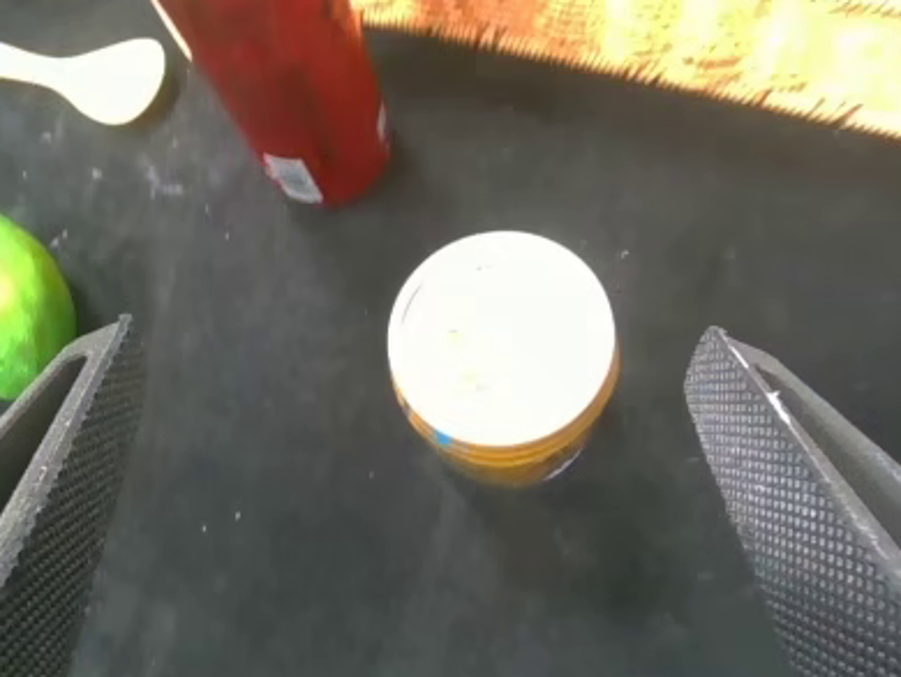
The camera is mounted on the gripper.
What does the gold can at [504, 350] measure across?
6.3 centimeters
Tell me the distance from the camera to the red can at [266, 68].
23.0 centimeters
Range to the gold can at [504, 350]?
19.9 centimeters
